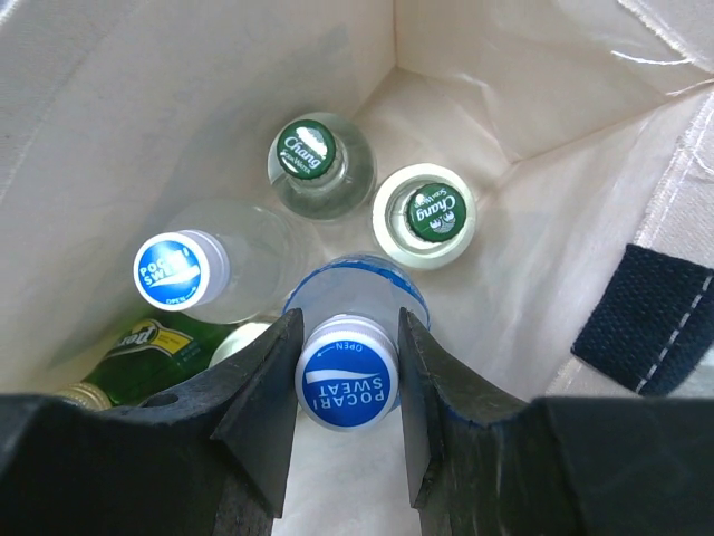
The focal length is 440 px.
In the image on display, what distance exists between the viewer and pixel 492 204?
1.025 ft

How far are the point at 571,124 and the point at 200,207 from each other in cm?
18.9

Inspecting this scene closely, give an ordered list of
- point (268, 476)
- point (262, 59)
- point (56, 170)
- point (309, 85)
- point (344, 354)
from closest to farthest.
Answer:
point (268, 476), point (344, 354), point (56, 170), point (262, 59), point (309, 85)

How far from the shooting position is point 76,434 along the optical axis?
3.9cm

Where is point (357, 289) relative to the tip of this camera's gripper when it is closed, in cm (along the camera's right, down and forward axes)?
(0.3, -1.0, 0.4)

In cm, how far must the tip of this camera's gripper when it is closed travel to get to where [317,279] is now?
2.1

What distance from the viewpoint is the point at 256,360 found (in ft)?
0.321

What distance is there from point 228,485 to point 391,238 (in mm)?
175

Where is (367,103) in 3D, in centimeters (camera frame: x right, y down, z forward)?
(0.2, -12.9, 34.8)

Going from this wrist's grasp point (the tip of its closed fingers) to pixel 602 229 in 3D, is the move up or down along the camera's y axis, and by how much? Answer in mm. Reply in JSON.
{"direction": "up", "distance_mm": 31}

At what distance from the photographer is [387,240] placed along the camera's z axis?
0.238m

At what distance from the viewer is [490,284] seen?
0.234m

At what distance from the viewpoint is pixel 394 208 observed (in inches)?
9.13

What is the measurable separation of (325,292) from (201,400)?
0.081 metres

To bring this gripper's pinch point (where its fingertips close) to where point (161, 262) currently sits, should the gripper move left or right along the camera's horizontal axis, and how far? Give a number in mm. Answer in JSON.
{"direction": "left", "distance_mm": 71}

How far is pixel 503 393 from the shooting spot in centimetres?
7.9

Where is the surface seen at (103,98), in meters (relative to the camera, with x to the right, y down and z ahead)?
(-0.087, -0.055, 0.145)

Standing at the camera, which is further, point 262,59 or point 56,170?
point 262,59

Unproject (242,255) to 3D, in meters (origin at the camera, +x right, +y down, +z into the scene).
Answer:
(-0.054, -0.005, 0.194)

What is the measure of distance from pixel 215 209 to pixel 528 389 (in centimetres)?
15.4

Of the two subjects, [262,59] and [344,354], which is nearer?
[344,354]

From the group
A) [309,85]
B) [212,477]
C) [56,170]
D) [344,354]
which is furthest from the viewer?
[309,85]

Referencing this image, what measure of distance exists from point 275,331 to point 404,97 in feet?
0.929

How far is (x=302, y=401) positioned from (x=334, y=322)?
24 millimetres

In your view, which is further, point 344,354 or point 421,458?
point 344,354

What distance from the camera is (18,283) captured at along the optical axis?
0.159m

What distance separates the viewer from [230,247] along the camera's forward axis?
0.188 metres
